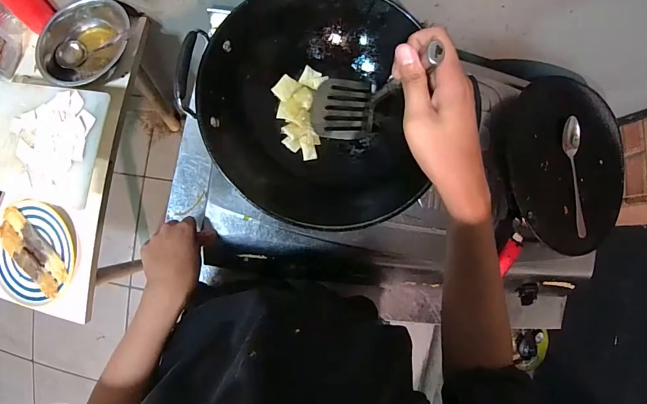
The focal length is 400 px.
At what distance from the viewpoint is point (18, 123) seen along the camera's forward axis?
51.7 cm

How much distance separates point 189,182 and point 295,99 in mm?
240

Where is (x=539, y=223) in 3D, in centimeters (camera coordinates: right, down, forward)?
(34.3, 3.6, 57.4)

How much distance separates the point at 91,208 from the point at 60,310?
0.197 meters

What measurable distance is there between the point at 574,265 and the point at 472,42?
0.435 metres

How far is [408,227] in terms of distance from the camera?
56.5 cm

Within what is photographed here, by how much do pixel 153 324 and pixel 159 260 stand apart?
0.262 ft

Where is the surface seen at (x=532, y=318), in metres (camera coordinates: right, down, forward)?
(0.449, 0.249, 0.752)

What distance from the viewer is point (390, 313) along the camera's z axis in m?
0.681

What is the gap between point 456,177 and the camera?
30.0 centimetres

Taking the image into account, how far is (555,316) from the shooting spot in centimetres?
75.9

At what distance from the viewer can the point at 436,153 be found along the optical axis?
295 millimetres

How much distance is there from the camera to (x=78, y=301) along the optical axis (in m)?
0.601

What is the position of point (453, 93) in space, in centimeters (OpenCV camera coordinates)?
(9.9, -8.0, 28.5)

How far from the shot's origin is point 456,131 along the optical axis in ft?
0.947

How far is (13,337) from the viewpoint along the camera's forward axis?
3.697 feet
